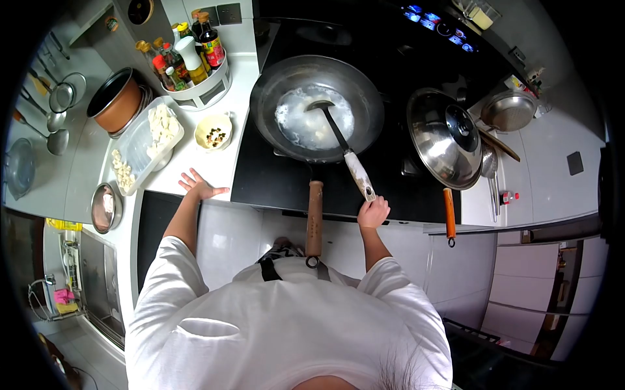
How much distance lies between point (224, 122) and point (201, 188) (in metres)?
0.252

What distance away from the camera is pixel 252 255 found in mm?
1269

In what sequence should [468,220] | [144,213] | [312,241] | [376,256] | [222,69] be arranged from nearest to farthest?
1. [312,241]
2. [376,256]
3. [222,69]
4. [144,213]
5. [468,220]

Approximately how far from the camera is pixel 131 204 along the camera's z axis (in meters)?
0.521

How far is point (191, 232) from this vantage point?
37.7 cm

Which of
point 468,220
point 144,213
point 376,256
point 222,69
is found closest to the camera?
point 376,256

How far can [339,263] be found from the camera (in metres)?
1.354

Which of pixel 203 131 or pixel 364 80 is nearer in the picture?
pixel 364 80

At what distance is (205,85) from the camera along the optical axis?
52.7cm

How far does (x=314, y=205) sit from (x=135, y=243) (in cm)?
69.7

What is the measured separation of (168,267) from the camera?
0.240 metres

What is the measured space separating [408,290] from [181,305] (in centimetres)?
36.3

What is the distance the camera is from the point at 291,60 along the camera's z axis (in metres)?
0.505

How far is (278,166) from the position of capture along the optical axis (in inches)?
24.17

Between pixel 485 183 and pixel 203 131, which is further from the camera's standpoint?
pixel 485 183

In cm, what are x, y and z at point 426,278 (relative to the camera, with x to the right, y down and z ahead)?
(98.6, 71.7, 136.6)

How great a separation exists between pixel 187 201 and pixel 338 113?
0.483 meters

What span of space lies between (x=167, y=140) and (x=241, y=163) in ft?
0.846

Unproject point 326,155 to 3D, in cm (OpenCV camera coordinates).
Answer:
(4.2, -9.3, 48.0)

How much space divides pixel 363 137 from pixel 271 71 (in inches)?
12.72

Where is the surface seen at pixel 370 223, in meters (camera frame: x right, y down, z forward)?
(0.187, 0.092, 0.584)

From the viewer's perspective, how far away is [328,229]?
54.86 inches
